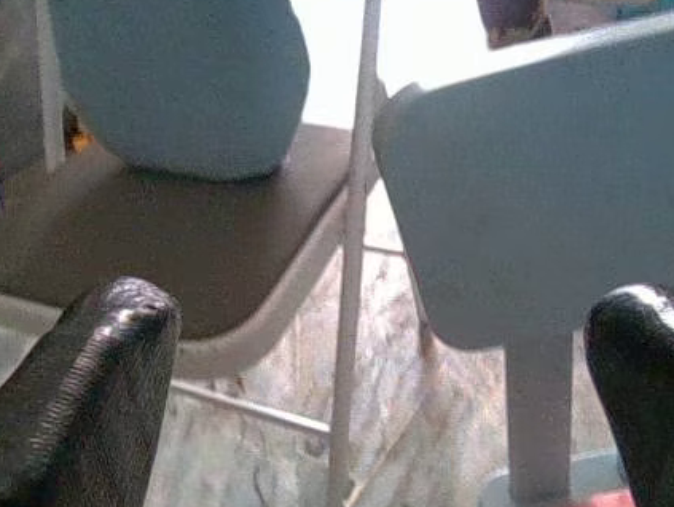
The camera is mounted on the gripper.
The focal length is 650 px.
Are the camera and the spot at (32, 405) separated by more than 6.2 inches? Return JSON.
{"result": false}
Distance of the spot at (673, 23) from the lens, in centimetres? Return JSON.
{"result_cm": 31.5}
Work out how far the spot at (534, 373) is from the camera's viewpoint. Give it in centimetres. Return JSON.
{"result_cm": 43.4}
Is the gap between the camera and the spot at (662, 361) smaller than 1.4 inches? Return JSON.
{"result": false}
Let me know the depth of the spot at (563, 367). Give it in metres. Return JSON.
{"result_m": 0.434}
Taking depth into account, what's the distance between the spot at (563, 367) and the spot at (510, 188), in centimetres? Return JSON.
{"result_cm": 15.2}
